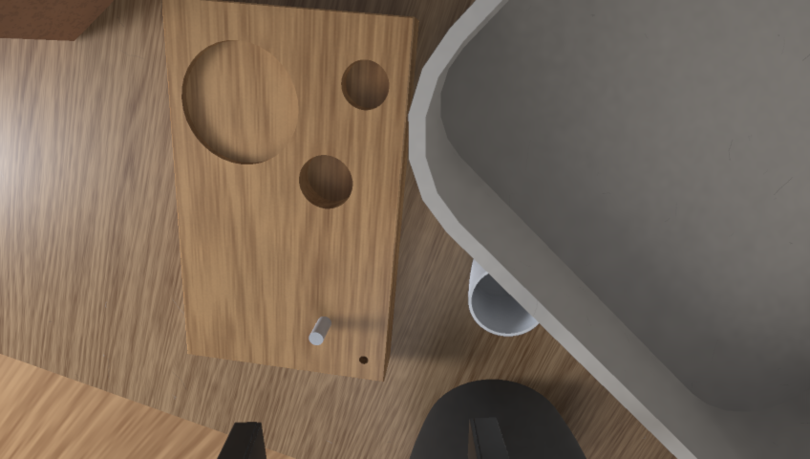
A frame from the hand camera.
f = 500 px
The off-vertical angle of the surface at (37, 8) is 0 degrees.
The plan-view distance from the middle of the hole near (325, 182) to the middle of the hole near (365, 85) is 4 centimeters.
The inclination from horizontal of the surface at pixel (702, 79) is 0 degrees.
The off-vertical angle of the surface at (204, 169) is 90 degrees.
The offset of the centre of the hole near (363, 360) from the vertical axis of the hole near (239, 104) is 12 centimeters.
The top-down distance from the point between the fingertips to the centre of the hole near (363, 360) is 4 centimeters.
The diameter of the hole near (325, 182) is 2 centimeters.
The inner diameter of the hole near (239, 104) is 5 centimeters.
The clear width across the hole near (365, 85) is 2 centimeters.
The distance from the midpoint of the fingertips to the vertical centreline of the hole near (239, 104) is 10 centimeters.
